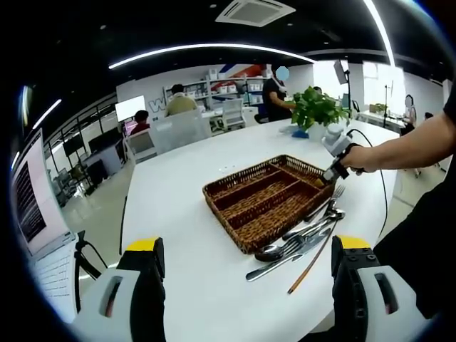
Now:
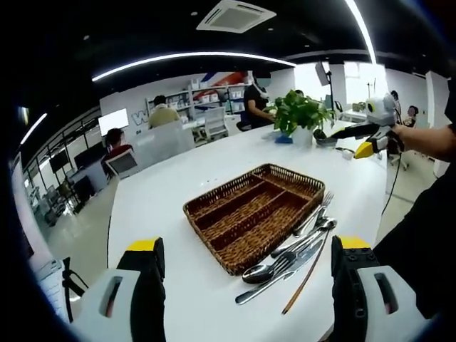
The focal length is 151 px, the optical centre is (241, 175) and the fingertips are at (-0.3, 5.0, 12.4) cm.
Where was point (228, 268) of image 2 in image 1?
[242, 246]
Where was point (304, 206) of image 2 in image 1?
[315, 195]
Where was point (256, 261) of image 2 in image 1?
[269, 242]
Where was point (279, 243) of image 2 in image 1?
[291, 227]
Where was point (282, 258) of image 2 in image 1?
[292, 241]
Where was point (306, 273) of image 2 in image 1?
[313, 257]
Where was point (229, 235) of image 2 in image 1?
[245, 216]
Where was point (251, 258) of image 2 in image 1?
[265, 237]
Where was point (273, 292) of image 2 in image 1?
[281, 272]
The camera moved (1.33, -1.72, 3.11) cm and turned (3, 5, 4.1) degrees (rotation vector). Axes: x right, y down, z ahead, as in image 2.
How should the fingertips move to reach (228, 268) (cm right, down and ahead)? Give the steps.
Same point in image 1: (242, 246)
Lens distortion: too large to triangulate
Depth by eye ~ 24.6 cm
Right of the camera ~ -2.6 cm
Down from the camera ~ 17.8 cm
Offset = (right, down, depth) - fingertips = (-2.6, 17.8, 24.6) - (-0.3, 5.0, 12.4) = (-2.3, 12.8, 12.2) cm
Is that point where the fingertips would close? no
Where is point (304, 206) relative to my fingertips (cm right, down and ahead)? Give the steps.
Same point in image 1: (315, 195)
Lens distortion: small
With the camera's turn undone = (315, 195) rotated by (-3, -5, -4.1) degrees = (301, 197)
Shift in y = 197 - 206 = -9 px, too small to triangulate
Depth by eye ~ 33.4 cm
Right of the camera ~ 15.0 cm
Down from the camera ~ 7.4 cm
Offset = (right, down, depth) - fingertips = (15.0, 7.4, 33.4) - (-0.3, 5.0, 12.4) = (15.3, 2.4, 21.0) cm
Is that point where the fingertips would close? no
